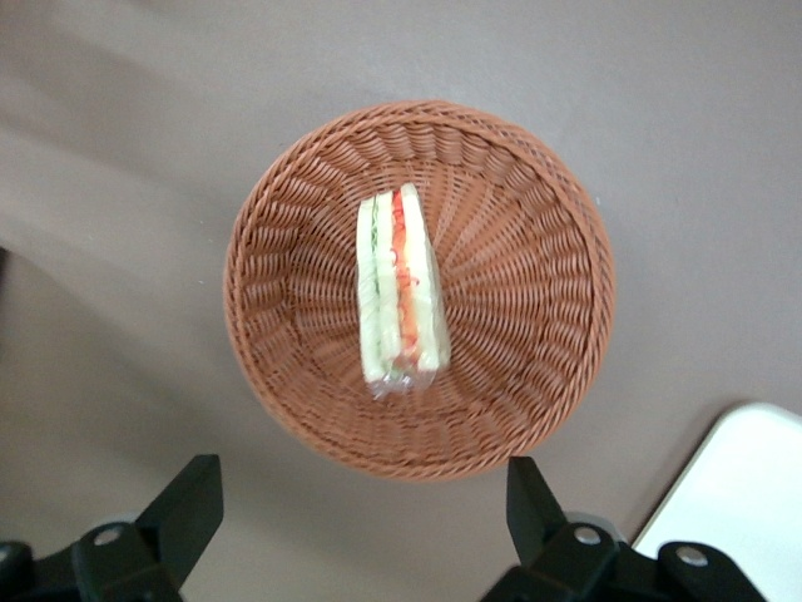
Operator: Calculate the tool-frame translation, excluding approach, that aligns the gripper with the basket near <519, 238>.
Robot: 0.105 metres right / 0.069 metres up
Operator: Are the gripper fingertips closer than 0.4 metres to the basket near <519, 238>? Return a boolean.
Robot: true
